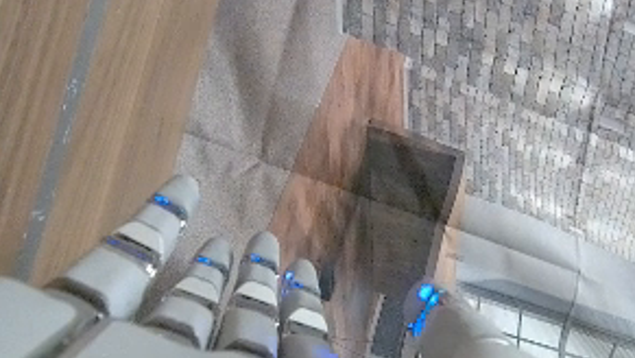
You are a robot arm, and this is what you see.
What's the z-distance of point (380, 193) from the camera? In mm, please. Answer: 557 mm
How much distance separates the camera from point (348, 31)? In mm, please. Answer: 587 mm
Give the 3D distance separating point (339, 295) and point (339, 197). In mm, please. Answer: 103 mm
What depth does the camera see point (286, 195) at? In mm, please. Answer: 544 mm
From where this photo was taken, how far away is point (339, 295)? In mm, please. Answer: 531 mm
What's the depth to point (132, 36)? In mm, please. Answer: 320 mm
